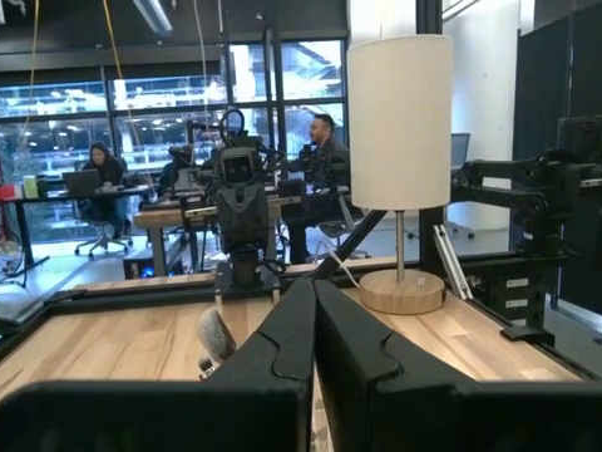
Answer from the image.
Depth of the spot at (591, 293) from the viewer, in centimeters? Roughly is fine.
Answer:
~259 cm
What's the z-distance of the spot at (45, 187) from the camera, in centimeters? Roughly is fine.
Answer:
~384 cm
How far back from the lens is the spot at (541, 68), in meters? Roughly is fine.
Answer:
~2.71 m
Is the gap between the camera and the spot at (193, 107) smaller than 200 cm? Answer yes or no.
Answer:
no
